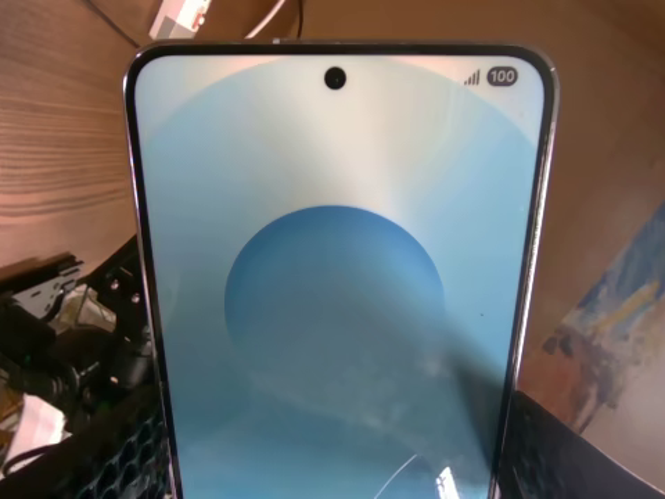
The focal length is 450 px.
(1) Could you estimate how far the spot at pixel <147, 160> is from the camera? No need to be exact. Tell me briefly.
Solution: I'd estimate 0.08 m.
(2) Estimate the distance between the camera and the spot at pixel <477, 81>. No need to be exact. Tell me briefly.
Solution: It's about 0.07 m away.
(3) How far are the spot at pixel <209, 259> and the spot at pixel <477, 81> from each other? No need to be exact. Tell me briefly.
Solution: Roughly 0.05 m.
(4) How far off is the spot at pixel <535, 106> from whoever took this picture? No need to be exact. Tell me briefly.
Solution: Roughly 0.07 m from the viewpoint.
